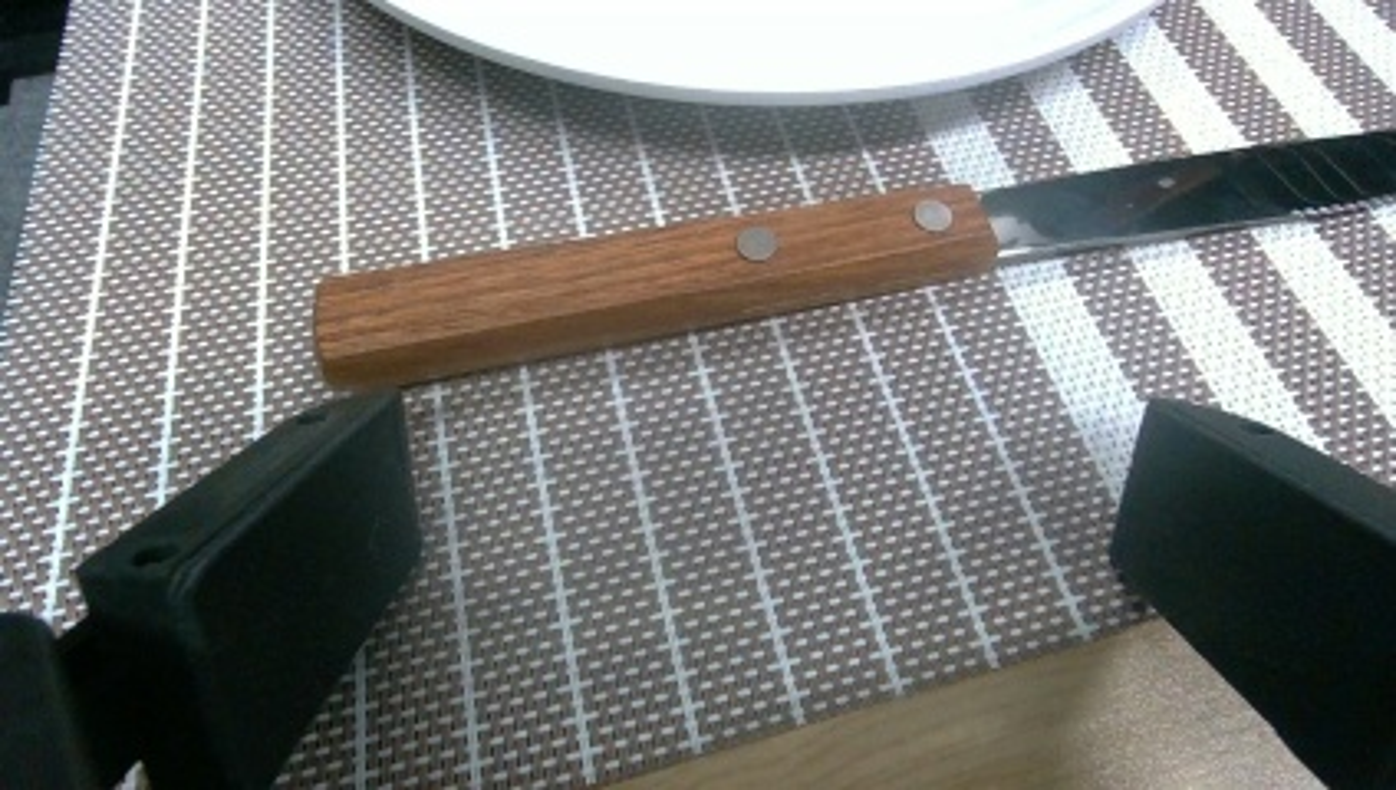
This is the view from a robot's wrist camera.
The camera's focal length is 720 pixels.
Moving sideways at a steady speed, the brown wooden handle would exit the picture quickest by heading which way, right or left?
left
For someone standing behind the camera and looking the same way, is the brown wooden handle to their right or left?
left
